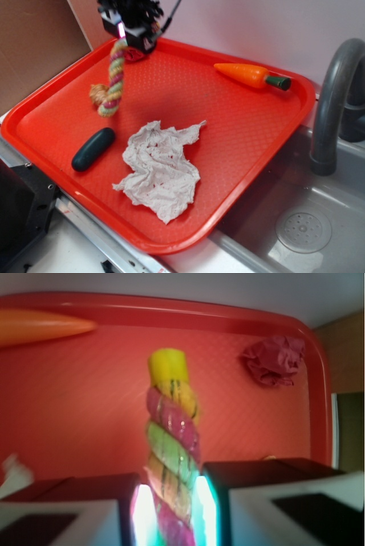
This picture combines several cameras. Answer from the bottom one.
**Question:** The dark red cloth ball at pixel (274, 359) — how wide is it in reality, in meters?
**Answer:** Approx. 0.051 meters

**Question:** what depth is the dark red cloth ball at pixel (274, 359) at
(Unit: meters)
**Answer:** Approx. 0.144 meters

